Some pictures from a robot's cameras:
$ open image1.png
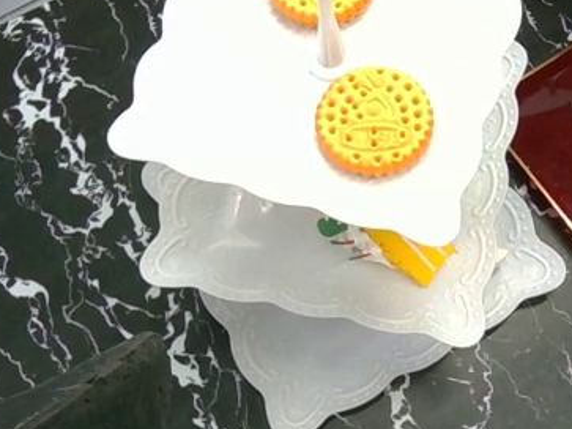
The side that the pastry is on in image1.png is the right.
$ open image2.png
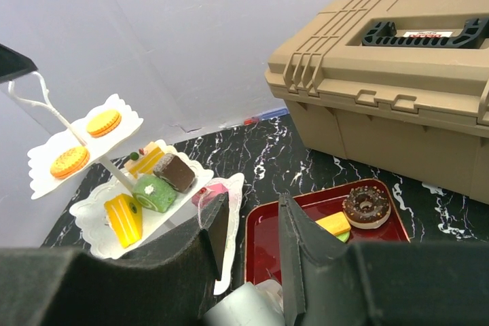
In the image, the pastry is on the left.
